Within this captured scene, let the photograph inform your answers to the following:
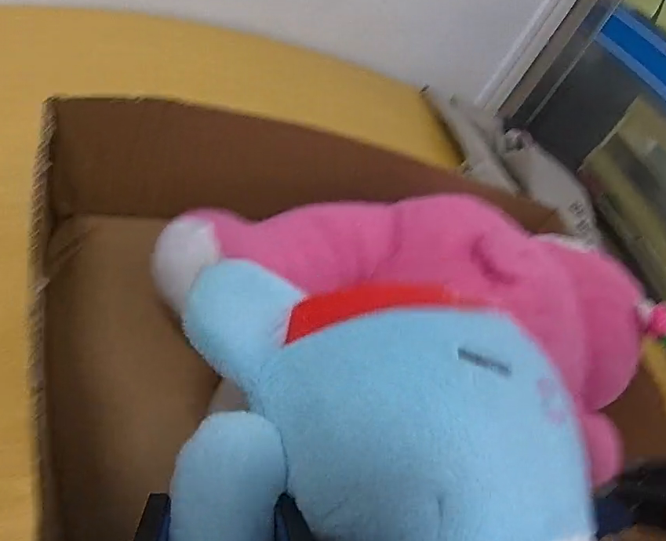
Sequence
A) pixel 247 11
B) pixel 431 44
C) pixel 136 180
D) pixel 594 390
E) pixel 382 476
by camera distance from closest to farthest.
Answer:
pixel 382 476 → pixel 136 180 → pixel 594 390 → pixel 247 11 → pixel 431 44

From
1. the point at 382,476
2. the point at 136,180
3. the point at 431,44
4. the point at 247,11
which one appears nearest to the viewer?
the point at 382,476

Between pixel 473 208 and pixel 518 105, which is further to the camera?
pixel 518 105

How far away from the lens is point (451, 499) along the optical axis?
0.086m

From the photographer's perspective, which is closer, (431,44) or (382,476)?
(382,476)

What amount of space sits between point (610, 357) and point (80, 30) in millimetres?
590

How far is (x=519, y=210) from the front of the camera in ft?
1.219

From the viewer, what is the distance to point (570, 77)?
0.929m

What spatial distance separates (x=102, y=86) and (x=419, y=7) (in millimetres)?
596

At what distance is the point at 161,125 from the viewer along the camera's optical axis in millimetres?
205

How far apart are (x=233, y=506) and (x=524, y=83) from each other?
1087 millimetres

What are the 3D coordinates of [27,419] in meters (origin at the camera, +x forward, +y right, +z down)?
(0.161, -0.124, 0.057)

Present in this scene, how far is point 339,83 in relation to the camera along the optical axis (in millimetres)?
662

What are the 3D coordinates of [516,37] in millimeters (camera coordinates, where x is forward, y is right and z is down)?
(869, 397, -496)

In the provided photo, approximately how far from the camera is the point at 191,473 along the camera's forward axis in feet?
0.304

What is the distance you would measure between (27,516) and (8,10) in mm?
599

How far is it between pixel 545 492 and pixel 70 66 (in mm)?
480

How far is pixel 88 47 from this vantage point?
1.403 feet

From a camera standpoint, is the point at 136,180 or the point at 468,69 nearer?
the point at 136,180

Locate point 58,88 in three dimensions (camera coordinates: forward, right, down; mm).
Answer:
(346, -219, -170)

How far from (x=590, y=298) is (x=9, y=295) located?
12.88 inches

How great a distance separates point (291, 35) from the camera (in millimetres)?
711

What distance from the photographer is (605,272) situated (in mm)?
291
